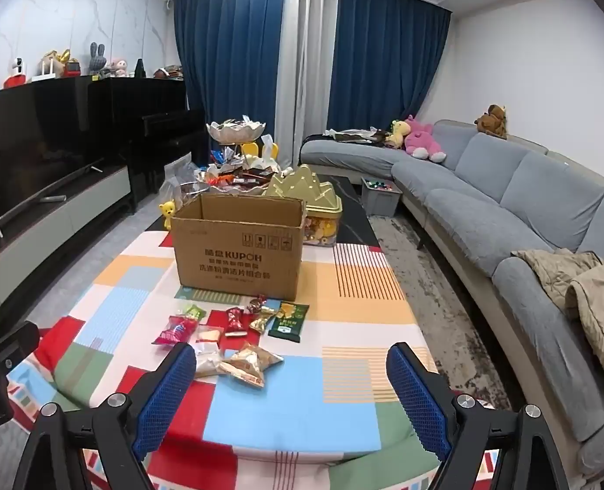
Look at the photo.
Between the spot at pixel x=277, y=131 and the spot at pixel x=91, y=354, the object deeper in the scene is the spot at pixel x=277, y=131.
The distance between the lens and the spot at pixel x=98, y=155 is 1.6 meters.
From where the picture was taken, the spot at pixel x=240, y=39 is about 2.2 meters away.
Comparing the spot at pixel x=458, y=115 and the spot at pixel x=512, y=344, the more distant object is the spot at pixel x=458, y=115.
